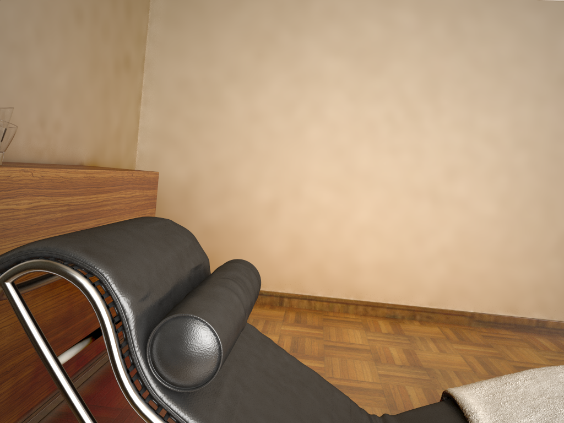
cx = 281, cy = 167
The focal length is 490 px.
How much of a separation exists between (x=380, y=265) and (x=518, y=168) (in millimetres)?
1173

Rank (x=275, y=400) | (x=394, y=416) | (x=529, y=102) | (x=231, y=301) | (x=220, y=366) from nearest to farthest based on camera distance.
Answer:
(x=220, y=366), (x=231, y=301), (x=275, y=400), (x=394, y=416), (x=529, y=102)

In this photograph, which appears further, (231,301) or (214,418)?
(231,301)

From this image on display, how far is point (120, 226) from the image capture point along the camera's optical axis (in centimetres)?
110

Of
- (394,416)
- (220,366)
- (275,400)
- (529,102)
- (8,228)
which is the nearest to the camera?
(220,366)

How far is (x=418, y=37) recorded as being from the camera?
3456 millimetres

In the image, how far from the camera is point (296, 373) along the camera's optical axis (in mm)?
1239

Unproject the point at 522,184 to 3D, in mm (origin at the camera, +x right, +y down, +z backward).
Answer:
(1678, 119, -3388)

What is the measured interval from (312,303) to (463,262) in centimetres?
110

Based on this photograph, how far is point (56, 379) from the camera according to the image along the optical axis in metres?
0.80

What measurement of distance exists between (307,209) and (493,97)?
1.52 meters

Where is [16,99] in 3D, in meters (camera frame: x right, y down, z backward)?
(-1.16, -0.30, -2.12)

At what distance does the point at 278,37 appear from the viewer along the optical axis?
11.6 feet

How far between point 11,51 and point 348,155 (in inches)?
86.3

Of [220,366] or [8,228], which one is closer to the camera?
[220,366]

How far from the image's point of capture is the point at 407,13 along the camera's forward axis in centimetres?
346

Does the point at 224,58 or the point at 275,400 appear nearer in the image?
the point at 275,400

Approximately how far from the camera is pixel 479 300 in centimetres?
339

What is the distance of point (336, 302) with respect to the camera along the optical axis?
11.3 feet

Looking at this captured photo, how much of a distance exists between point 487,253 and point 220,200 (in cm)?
192

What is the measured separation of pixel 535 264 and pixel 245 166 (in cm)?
213

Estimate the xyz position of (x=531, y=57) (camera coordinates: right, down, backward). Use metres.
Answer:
(1.74, -0.77, -3.40)

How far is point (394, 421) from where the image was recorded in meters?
1.27
